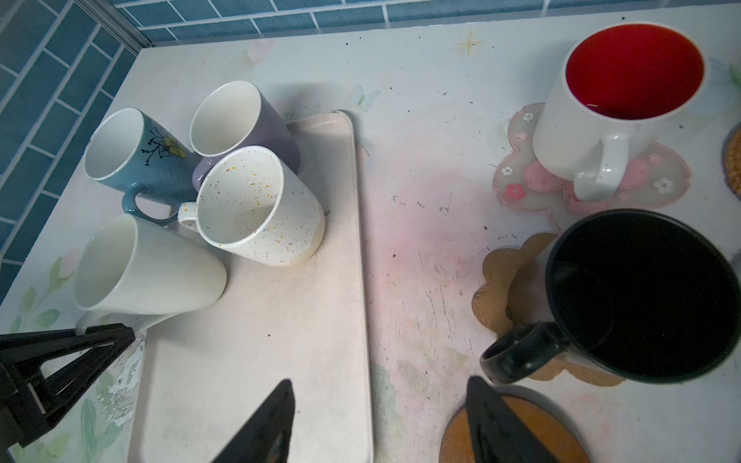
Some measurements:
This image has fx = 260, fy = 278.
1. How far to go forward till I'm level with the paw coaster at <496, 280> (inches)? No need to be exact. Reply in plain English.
Depth-wise, along the approach, the paw coaster at <496, 280> lies in front of the fingers by 6 inches.
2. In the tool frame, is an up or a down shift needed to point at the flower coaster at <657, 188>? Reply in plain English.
For pointing at the flower coaster at <657, 188>, the required vertical shift in gripper coordinates is up.
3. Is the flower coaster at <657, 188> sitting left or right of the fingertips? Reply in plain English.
The side of the gripper that the flower coaster at <657, 188> is on is the right.
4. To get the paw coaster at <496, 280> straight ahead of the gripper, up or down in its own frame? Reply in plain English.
In the end effector's frame, pointing straight at the paw coaster at <496, 280> requires the gripper to move down.
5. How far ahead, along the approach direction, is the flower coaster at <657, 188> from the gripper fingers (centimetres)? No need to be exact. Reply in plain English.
The forward distance from the fingertips along the tool axis to the flower coaster at <657, 188> is 17 centimetres.
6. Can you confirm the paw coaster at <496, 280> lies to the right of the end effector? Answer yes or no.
Yes.
